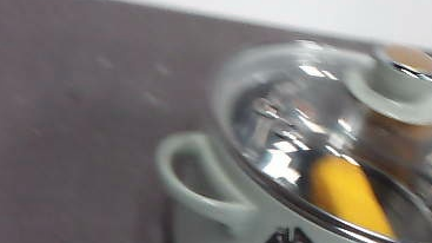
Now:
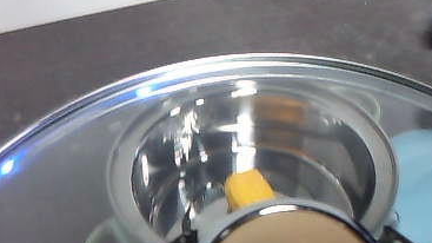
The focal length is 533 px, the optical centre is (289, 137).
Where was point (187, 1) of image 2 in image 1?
[297, 33]
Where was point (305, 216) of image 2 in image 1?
moved
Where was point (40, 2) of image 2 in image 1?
out of view
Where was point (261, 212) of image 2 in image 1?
moved
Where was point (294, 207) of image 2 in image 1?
moved
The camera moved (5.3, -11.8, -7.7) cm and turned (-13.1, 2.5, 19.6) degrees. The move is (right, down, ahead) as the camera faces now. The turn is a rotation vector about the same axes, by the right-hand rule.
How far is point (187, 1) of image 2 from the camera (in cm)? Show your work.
Same point in image 1: (297, 33)
Lens distortion: small
Without the rotation = (297, 33) rotated by (13.1, -2.5, -19.6) degrees = (214, -92)
Shift in y = -92 - 1 = -93 px
Pixels from centre = -92 - 137 = -229 px
Depth = (focal length · move down - pixels from centre · move ahead) / shift = (533 · (-11.8) - (-229) · (-7.7)) / (-93) = (-6289.4 - 1763.3) / (-93) = -8052.7 / (-93) = 86.6 cm
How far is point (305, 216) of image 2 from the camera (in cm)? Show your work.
Same point in image 1: it moved, so can't triangulate
Depth by eye ≈ 10.6 cm
